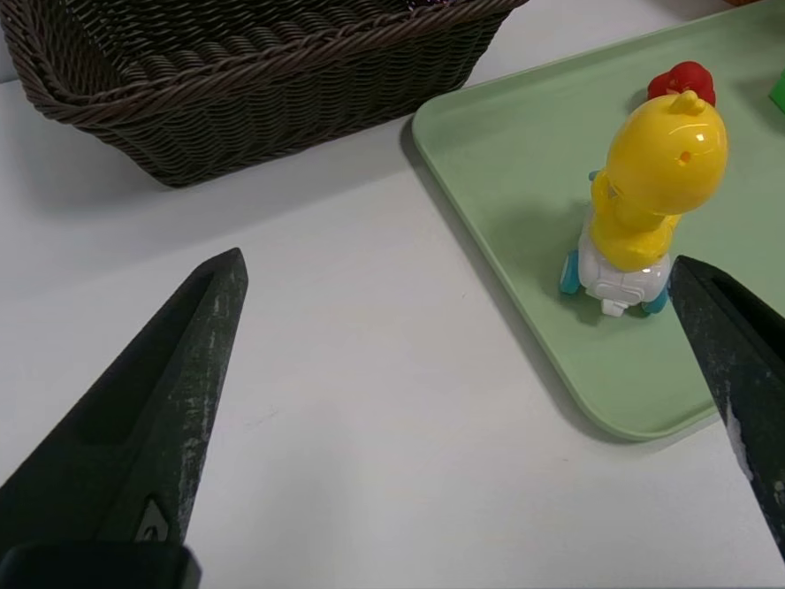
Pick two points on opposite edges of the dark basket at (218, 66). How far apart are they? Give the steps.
Real span ≈ 26.5 cm
Edges: (19, 76), (467, 76)
Span in pixels = 467 − 19 = 448 px
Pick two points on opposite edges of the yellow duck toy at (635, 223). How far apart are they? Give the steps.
Real span ≈ 11.2 cm
Edges: (601, 300), (694, 92)
Span in pixels = √((694 − 601)² + (300 − 92)²) = 228 px
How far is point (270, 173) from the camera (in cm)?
38.2
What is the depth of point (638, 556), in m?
0.257
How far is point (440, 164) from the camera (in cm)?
38.2
